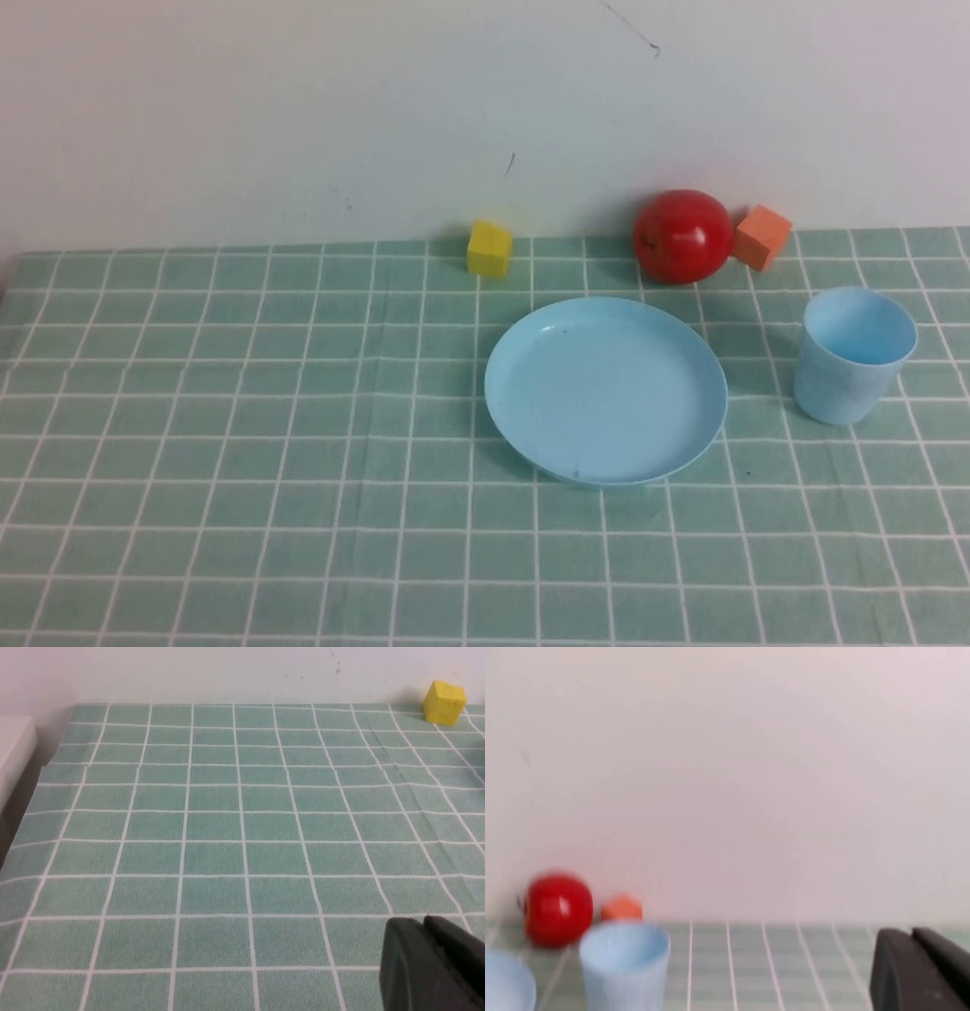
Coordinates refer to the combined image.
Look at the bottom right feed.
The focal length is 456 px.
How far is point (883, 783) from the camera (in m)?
0.583
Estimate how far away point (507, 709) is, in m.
0.516
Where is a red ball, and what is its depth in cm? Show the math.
Location: (557, 910)
Opposite edges: (558, 873), (558, 948)
Size in the image = 948 - 873 = 75 px
Actual size ~ 8.8 cm
Depth = focal length * actual size / size in the image = 456 * 8.8 / 75 = 53.5 cm
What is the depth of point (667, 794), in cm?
57.0
